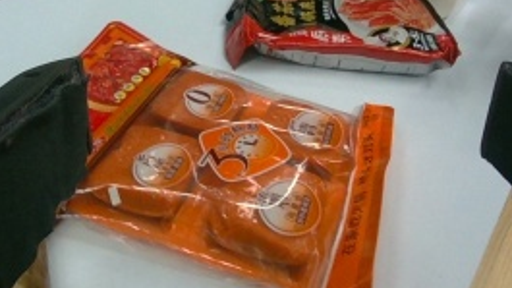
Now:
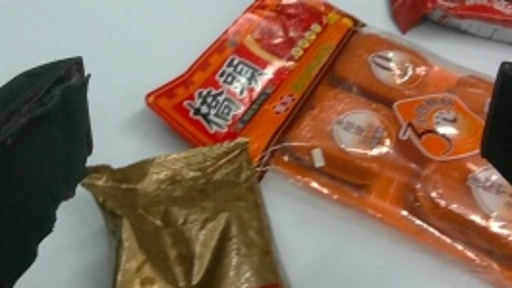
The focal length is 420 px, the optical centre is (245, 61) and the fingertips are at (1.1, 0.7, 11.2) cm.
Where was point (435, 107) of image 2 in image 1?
[241, 132]
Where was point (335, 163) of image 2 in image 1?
[131, 198]
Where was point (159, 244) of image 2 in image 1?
out of view
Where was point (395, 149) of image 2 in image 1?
[192, 177]
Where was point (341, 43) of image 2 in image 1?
[161, 83]
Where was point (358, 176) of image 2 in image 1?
[154, 209]
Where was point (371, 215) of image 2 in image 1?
[166, 247]
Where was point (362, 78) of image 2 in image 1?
[175, 113]
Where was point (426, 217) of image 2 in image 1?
[217, 240]
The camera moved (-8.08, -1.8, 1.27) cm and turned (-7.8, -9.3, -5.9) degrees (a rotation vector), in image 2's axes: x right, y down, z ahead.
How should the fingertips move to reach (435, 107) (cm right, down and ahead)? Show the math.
In image 1: (241, 132)
Lens distortion: small
Without the rotation = (241, 132) rotated by (7.8, 9.3, 5.9) degrees = (305, 77)
Disparity in x = 305 - 435 = -130 px
Pixels from centre = 305 - 245 = 60 px
Depth = (focal length × move right - pixels from centre × move ahead) / disparity = (420 × (-8.08) - 60 × 1.27) / (-130) = (-3393.6 - 76.2) / (-130) = -3469.8 / (-130) = 26.7 cm
Right of the camera = (x - centre x) × depth / focal length = (435 - 245) × 26.7 / 420 = 12.1 cm
Down from the camera = (y - centre y) × depth / focal length = (107 - 61) × 26.7 / 420 = 2.9 cm
From the fingertips = (right, down, depth) - fingertips = (12.1, 2.9, 26.7) - (1.1, 0.7, 11.2) = (11.0, 2.2, 15.5) cm
Between the fingers? no
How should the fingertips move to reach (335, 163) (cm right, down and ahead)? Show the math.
In image 1: (131, 198)
Lens distortion: small
Without the rotation = (131, 198) rotated by (7.8, 9.3, 5.9) degrees = (194, 126)
Disparity in x = 194 - 335 = -141 px
Pixels from centre = 194 - 245 = -51 px
Depth = (focal length × move right - pixels from centre × move ahead) / disparity = (420 × (-8.08) - (-51) × 1.27) / (-141) = (-3393.6 - (-64.77)) / (-141) = -3328.83 / (-141) = 23.6 cm
Right of the camera = (x - centre x) × depth / focal length = (335 - 245) × 23.6 / 420 = 5.1 cm
Down from the camera = (y - centre y) × depth / focal length = (163 - 61) × 23.6 / 420 = 5.7 cm
From the fingertips = (right, down, depth) - fingertips = (5.1, 5.7, 23.6) - (1.1, 0.7, 11.2) = (4.0, 5.0, 12.4) cm
Between the fingers? no
